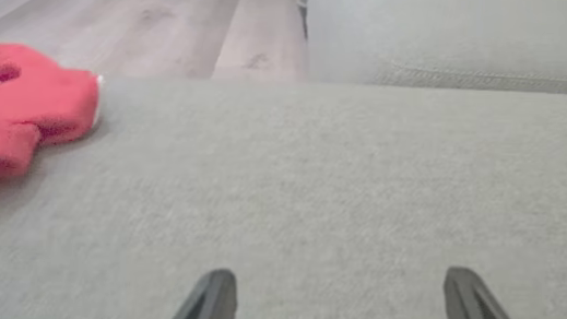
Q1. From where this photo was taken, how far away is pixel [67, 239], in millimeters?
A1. 228 mm

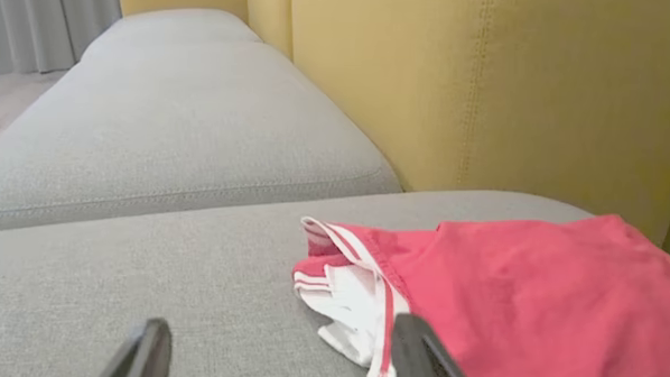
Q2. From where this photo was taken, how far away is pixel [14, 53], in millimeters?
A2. 3382 mm

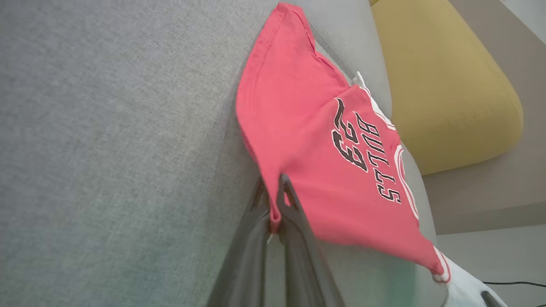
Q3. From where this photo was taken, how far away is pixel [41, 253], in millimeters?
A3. 93 mm

